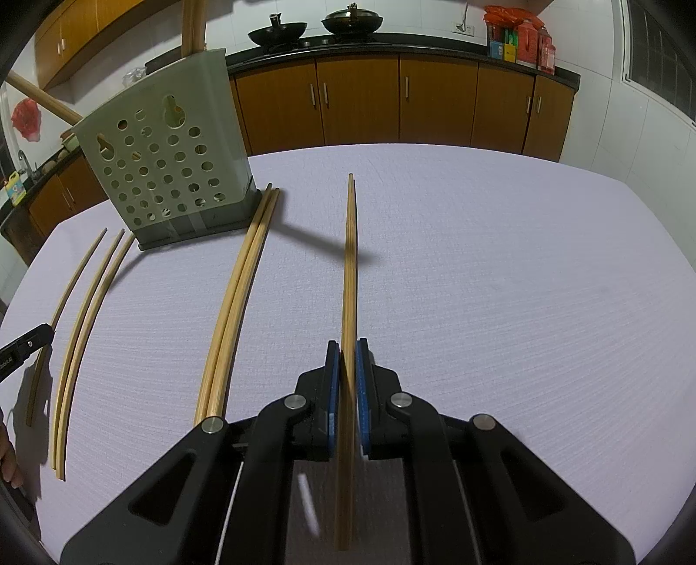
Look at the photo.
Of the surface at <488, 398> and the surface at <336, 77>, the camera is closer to the surface at <488, 398>.
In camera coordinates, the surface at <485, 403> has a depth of 4.3 inches.
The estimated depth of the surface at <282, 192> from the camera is 9.6 inches.
